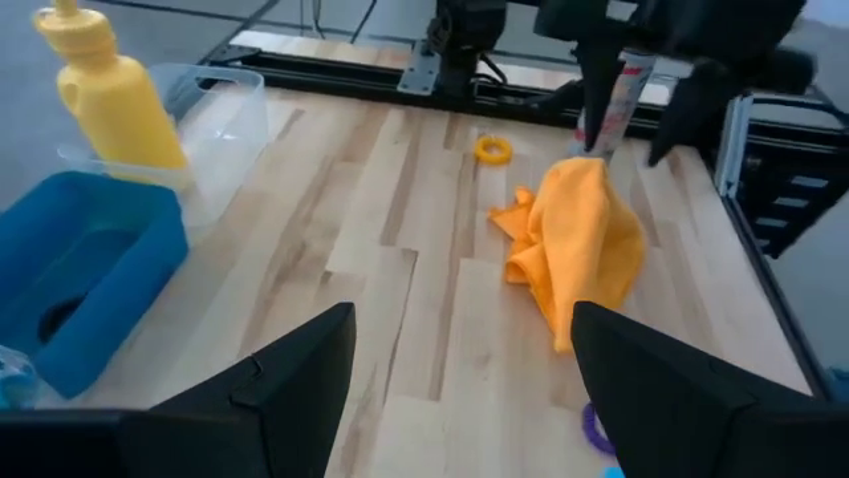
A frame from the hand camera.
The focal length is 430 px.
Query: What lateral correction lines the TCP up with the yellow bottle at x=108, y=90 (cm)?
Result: 29.1 to the left
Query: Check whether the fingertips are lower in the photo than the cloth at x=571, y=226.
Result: yes
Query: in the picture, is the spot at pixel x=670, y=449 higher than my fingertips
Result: no
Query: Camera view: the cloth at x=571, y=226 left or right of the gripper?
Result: right
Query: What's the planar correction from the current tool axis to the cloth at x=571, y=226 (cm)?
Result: 11.1 to the right, 5.6 down
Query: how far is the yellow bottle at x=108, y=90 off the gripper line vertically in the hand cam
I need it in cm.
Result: 5.4 up
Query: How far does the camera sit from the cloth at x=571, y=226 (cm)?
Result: 36.6
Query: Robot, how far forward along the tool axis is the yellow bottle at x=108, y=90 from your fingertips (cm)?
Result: 29.7
